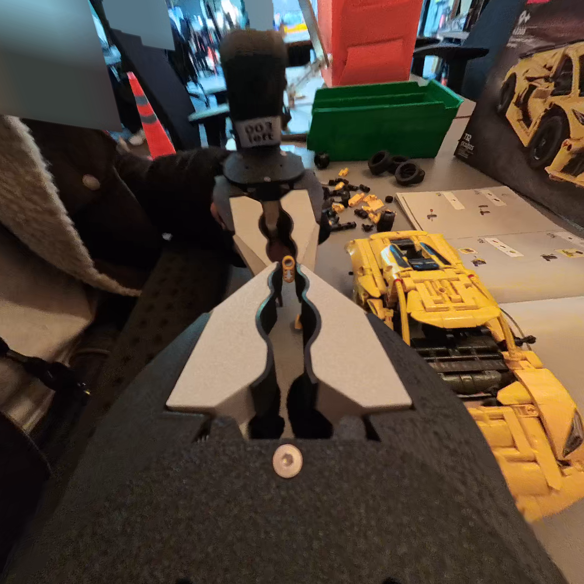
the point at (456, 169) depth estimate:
49.3 cm
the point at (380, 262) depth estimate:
26.4 cm
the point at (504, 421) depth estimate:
16.5 cm
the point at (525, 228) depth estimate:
35.2 cm
